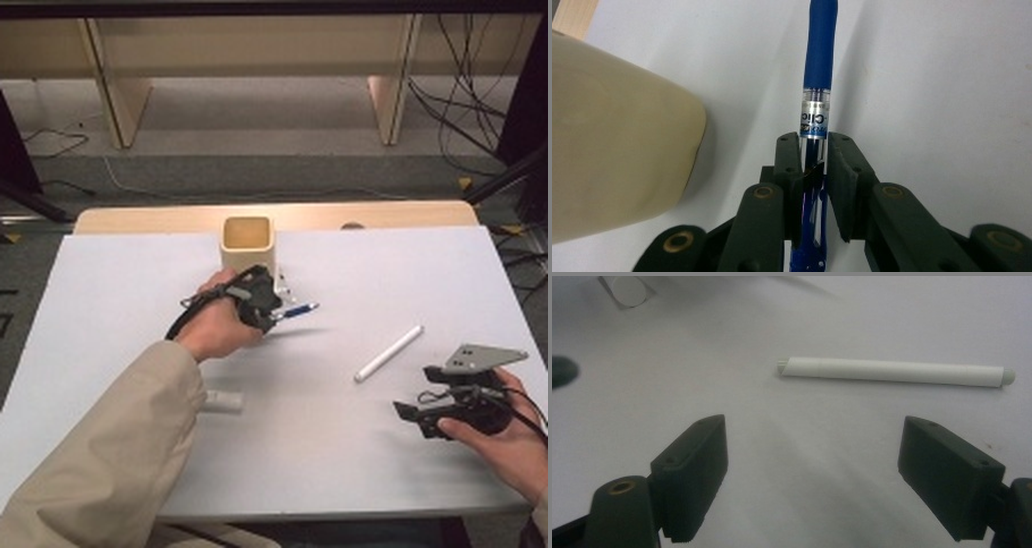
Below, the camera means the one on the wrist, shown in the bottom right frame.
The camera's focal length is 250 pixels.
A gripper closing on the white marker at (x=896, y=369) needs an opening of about 12 mm.
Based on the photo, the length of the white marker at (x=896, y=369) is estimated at 146 mm.
